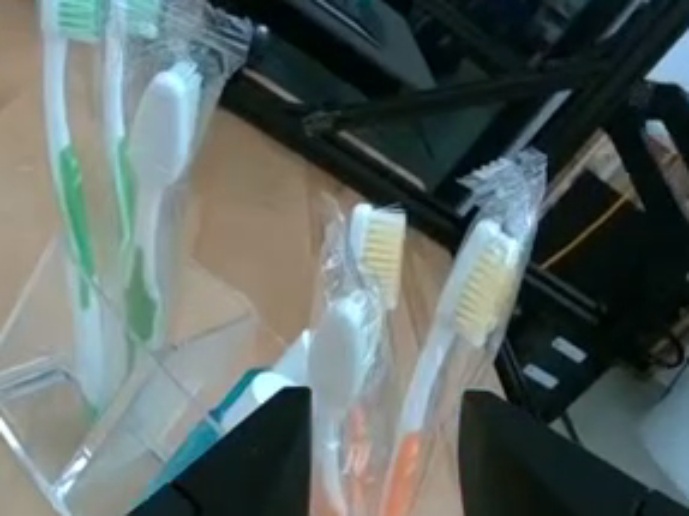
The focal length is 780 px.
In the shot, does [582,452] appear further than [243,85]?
No

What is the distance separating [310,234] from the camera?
2.074 ft

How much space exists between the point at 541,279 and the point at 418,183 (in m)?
0.18

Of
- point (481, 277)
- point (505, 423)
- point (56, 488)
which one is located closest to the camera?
point (505, 423)

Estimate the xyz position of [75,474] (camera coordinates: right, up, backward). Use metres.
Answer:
(-0.104, -0.083, -0.291)

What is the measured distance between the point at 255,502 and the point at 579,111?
29.85 inches

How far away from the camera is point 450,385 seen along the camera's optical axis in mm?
219

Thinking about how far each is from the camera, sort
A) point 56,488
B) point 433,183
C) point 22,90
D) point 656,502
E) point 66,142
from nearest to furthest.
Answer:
point 656,502 → point 66,142 → point 56,488 → point 22,90 → point 433,183

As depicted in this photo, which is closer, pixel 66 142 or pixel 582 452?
pixel 582 452

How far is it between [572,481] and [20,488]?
248 mm

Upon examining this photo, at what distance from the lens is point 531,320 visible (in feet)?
2.89

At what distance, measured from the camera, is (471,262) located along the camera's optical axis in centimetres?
20.2

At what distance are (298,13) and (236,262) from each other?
0.67m

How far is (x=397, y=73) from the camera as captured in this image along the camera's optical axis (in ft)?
3.74

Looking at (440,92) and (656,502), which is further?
(440,92)

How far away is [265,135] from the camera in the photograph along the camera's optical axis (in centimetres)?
75.4

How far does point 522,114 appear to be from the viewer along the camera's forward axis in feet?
2.72

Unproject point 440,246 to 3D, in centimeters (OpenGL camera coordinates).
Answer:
(10.2, 1.2, -83.6)

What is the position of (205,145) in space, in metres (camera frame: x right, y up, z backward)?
(-0.115, 0.092, -0.638)

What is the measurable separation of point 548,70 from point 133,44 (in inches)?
24.37

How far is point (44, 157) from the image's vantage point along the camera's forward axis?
0.46 metres

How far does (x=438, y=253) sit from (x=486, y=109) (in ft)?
0.56

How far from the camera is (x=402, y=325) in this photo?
605 millimetres
